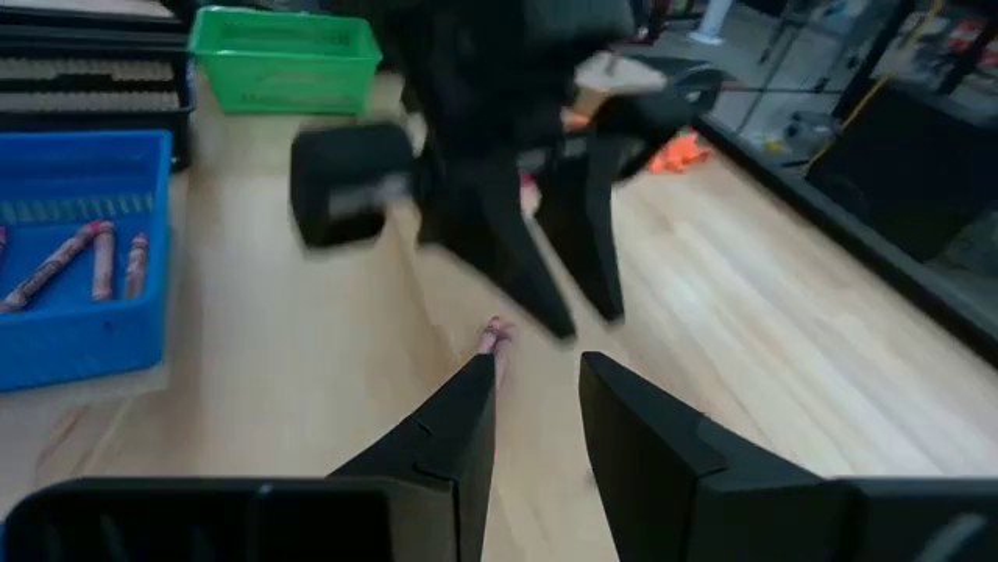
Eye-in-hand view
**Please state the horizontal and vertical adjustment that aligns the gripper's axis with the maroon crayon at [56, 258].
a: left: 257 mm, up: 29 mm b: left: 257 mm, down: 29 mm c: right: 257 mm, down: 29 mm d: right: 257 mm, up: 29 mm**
b

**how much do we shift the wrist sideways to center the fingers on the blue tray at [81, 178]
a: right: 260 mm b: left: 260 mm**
b

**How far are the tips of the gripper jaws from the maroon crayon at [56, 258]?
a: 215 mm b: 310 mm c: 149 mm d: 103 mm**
b

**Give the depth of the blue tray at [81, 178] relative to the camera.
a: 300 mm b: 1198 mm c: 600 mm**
a

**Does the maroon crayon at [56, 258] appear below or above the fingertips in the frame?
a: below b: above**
b

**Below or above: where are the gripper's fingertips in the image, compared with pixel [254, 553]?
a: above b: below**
a

